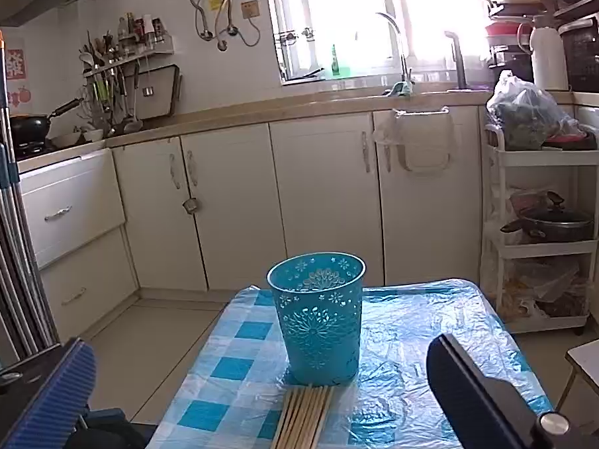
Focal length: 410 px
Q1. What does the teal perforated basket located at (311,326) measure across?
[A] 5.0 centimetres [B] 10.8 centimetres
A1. B

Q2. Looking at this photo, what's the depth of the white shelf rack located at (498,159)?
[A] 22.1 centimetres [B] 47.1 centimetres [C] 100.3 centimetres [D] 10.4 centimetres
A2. C

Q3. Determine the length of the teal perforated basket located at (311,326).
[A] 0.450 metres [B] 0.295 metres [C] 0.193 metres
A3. C

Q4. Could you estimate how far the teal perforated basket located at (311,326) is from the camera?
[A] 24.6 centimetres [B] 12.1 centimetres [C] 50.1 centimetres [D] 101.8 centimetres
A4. C

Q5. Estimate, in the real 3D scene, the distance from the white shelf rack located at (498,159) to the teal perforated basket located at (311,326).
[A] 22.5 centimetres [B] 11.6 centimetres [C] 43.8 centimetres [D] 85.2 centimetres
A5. D

